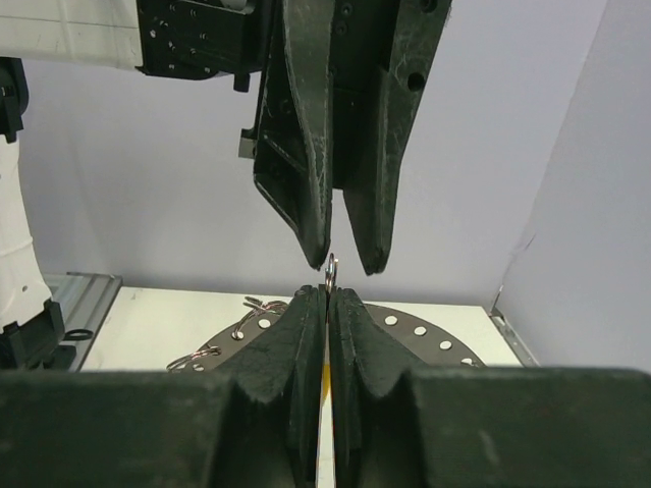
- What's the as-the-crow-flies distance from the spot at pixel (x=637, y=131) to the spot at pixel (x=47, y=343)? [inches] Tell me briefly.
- ~31.7in
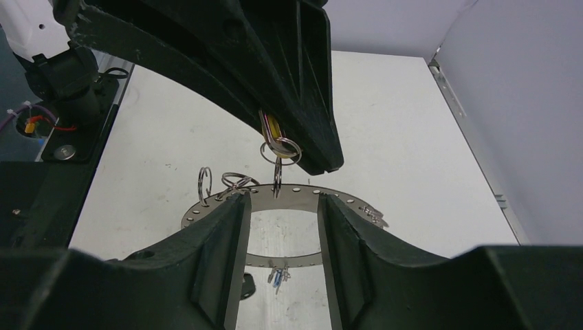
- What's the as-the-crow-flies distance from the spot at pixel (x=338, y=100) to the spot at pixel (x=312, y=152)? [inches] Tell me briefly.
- ~21.2in
